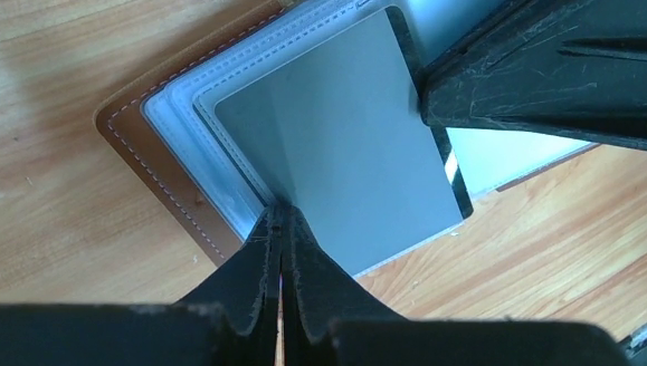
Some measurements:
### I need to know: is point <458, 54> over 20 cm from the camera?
no

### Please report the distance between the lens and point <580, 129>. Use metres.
That's 0.128 m.

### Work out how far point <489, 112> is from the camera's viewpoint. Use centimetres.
I'd estimate 13.0 cm.

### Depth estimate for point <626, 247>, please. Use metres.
It's 0.287 m away.

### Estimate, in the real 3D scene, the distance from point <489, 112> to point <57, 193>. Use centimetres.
That's roughly 12.0 cm.

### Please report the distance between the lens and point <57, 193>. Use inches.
Close to 5.1 in.

